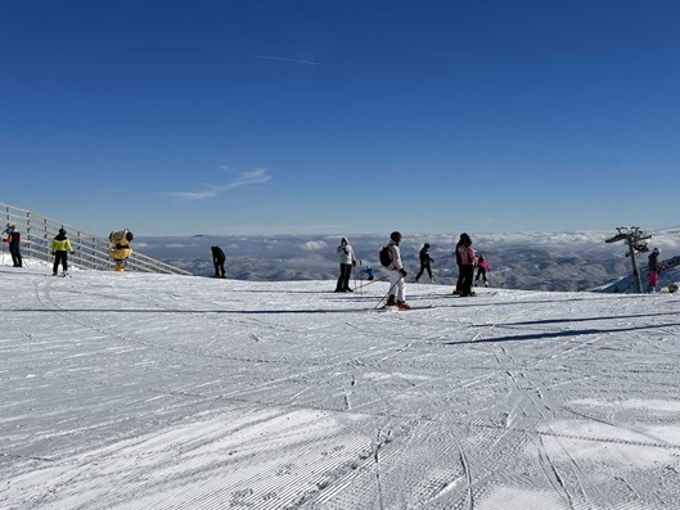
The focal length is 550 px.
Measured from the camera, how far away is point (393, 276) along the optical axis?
39.1ft

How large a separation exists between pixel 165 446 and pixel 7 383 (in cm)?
265

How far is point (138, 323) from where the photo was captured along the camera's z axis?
9634 millimetres

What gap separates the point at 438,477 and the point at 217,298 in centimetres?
1217

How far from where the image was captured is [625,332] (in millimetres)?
7890

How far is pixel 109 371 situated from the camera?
18.9 feet

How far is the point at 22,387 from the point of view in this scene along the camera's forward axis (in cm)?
510

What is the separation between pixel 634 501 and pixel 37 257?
99.5 feet

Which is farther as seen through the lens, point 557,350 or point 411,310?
point 411,310

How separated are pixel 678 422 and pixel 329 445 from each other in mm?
2444

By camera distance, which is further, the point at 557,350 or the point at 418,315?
the point at 418,315

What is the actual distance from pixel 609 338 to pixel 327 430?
5.26 metres

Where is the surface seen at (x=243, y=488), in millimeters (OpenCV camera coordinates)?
(-504, 1233, 2881)

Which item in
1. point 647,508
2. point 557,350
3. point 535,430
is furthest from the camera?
point 557,350

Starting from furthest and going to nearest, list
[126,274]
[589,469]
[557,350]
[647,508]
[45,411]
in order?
[126,274] > [557,350] > [45,411] > [589,469] > [647,508]

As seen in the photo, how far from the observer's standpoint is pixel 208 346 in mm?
7371

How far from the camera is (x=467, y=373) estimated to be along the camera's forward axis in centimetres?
548

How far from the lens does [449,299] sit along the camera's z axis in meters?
14.3

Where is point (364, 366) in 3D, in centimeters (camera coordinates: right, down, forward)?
(27, 122, 590)

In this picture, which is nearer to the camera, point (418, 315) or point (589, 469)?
point (589, 469)

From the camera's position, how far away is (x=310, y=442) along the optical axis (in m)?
3.55

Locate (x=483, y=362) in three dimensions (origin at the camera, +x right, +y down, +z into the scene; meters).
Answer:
(1.60, 1.21, 6.00)

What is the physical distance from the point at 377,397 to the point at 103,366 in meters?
3.20
